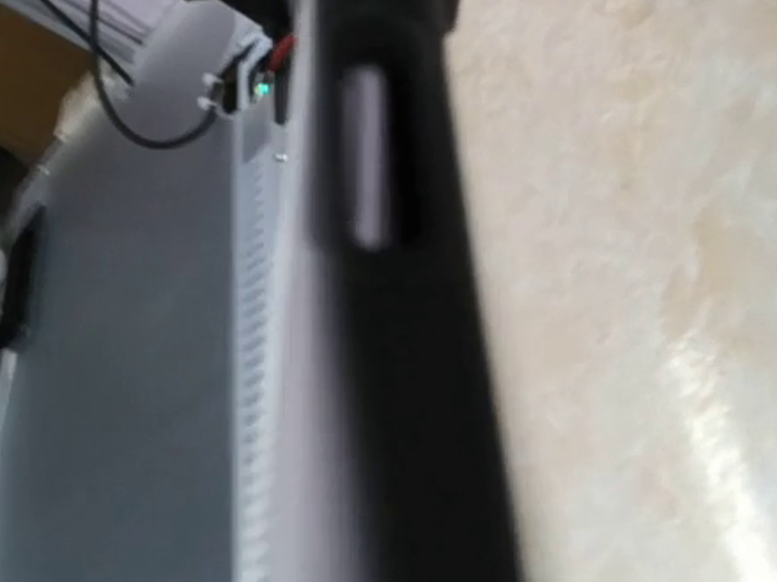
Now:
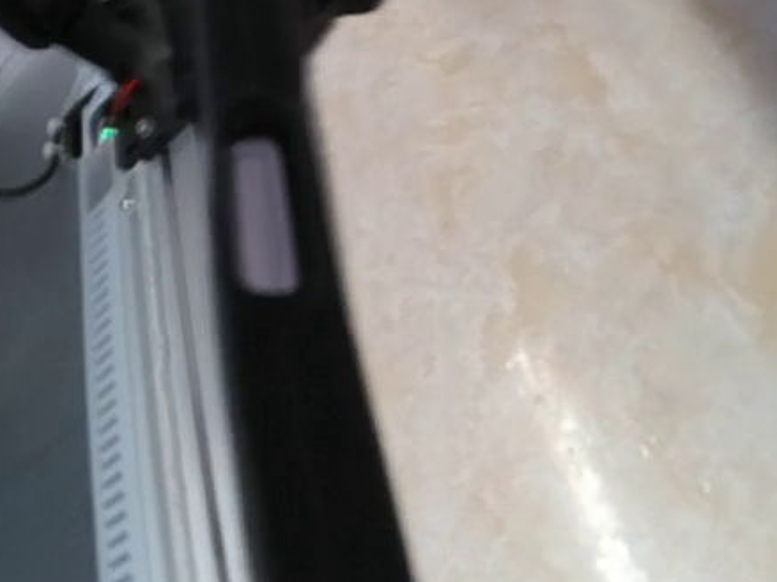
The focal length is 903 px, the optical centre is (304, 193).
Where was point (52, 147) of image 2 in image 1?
[207, 102]
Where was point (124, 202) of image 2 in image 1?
[279, 156]
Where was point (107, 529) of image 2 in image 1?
[246, 486]
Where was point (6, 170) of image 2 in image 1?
[158, 124]
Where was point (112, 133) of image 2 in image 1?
[269, 88]
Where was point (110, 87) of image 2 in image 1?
[268, 42]
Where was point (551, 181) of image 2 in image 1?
[741, 140]
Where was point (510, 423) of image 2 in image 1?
[689, 397]
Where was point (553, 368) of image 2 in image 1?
[738, 340]
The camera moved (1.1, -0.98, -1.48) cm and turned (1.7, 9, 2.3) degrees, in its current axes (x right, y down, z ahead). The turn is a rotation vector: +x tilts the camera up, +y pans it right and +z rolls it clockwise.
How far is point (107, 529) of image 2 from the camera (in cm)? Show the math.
Match in image 1: (246, 486)
Lens distortion: too large to triangulate
Depth ≈ 42.7 cm
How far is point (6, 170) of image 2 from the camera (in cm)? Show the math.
Match in image 1: (158, 124)
Lens distortion: too large to triangulate
Depth ≈ 72.7 cm
